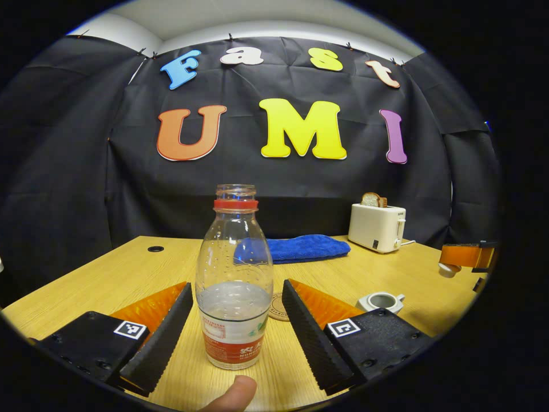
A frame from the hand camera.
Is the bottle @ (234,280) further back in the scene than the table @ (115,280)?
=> nope
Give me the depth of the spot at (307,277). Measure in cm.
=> 36.2 cm
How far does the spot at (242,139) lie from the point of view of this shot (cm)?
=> 62.6 cm
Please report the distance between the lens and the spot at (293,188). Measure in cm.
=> 64.1 cm
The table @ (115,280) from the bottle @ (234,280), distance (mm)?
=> 333 mm
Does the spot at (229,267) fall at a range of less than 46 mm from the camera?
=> nope
